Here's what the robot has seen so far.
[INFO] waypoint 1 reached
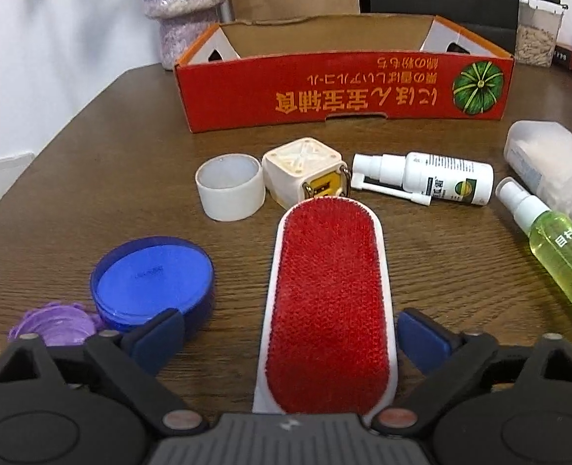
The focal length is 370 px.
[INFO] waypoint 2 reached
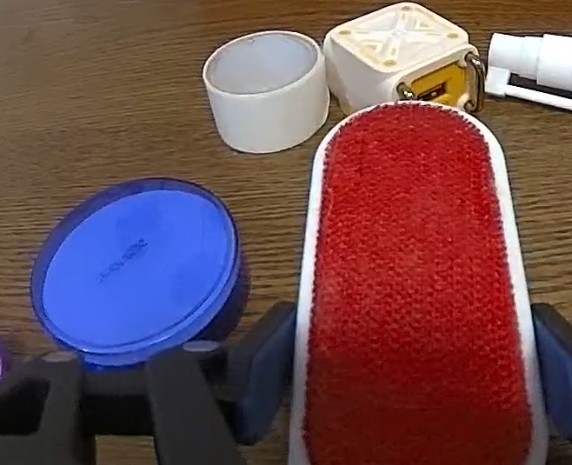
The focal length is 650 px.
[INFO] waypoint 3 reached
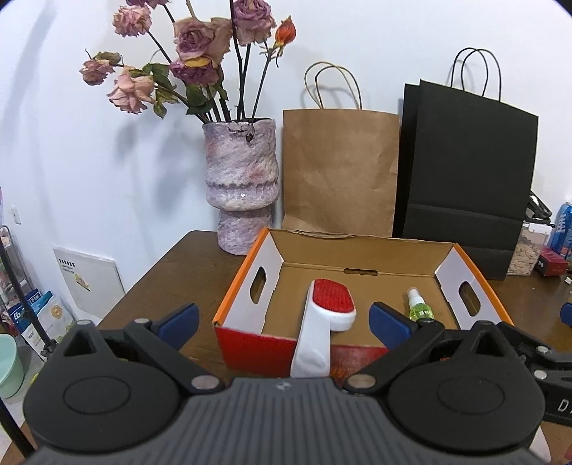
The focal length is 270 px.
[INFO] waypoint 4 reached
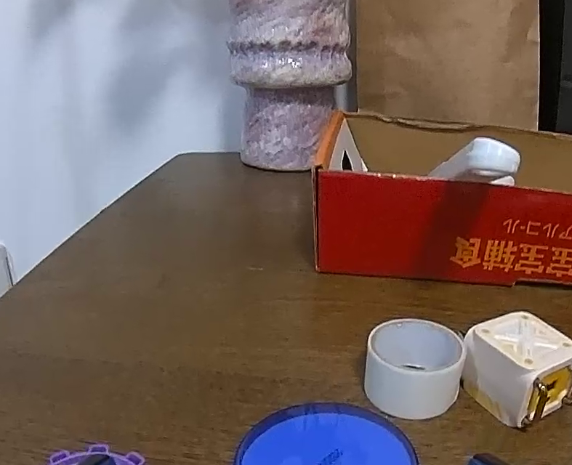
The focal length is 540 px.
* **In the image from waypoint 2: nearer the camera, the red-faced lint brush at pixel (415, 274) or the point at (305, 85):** The red-faced lint brush at pixel (415, 274)
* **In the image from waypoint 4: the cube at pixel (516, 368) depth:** 20.4cm
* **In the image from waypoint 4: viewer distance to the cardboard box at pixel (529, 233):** 31.4cm
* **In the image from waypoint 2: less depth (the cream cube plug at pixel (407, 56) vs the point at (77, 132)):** The cream cube plug at pixel (407, 56)
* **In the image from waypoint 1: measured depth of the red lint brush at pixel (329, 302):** 14.8cm
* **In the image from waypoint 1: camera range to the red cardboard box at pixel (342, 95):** 31.3cm
